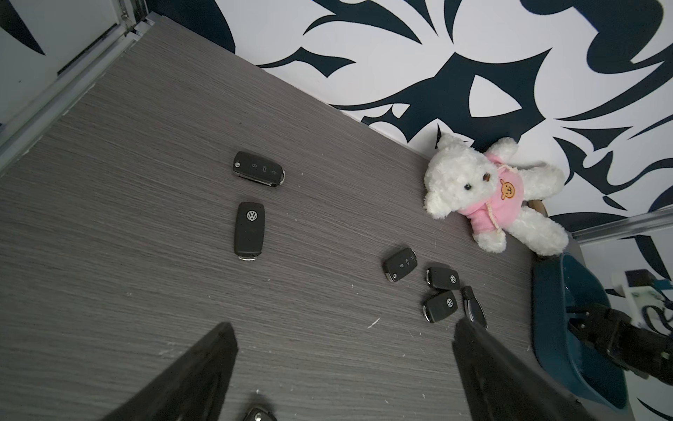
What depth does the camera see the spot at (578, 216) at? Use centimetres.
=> ~69.4 centimetres.
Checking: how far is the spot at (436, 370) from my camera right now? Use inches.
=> ~13.8 inches.
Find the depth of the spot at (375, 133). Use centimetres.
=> ~49.4 centimetres.
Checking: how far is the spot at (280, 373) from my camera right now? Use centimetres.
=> ~26.6 centimetres.
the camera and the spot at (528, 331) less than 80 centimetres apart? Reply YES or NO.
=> YES.
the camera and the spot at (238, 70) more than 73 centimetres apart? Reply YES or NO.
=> NO.
